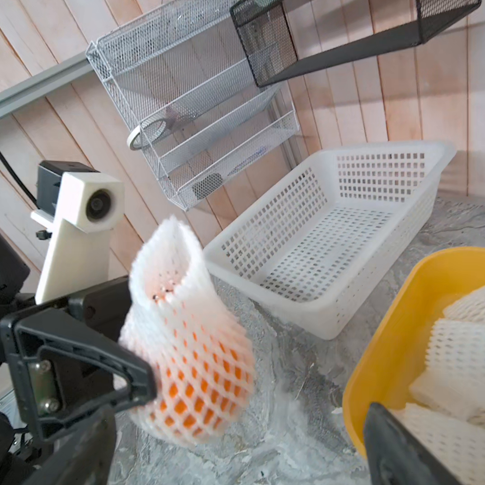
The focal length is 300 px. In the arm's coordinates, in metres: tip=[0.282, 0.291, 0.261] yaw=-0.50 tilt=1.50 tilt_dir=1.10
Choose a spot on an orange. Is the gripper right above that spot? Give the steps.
Orange: pixel (196, 394)
Going straight down, the gripper lands: below the image
Offset right in the image ≈ -0.037 m
Offset up in the image ≈ 0.036 m
Image right, in the arm's axes = (cos(yaw), sin(yaw)) = (cos(-0.50), sin(-0.50)) = (0.878, -0.479)
Image up, in the arm's axes = (-sin(yaw), cos(yaw)) = (0.479, 0.878)
Move = offset right × image right + offset up × image up = -0.037 × (0.878, -0.479) + 0.036 × (0.479, 0.878) = (-0.015, 0.049) m
New position = tip + move = (0.282, 0.291) + (-0.015, 0.049) = (0.267, 0.340) m
Distance to move = √((-0.015)² + 0.049²) = 0.051 m
Lined up (within 0.02 m)? 0.051 ≥ 0.02, so no
